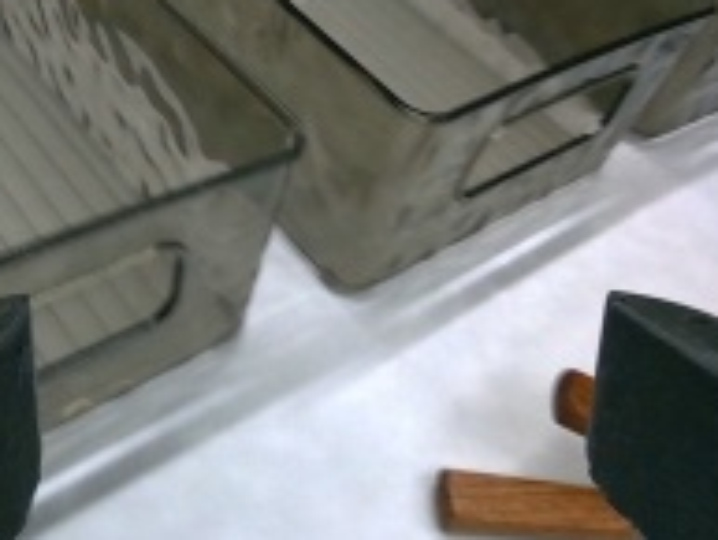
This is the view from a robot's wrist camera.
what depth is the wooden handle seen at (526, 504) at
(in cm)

22.2

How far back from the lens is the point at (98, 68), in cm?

25.4

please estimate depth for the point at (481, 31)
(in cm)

37.3

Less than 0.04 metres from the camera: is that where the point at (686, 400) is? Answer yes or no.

no

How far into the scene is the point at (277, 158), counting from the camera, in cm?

18.6

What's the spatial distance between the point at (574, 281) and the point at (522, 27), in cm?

12.1

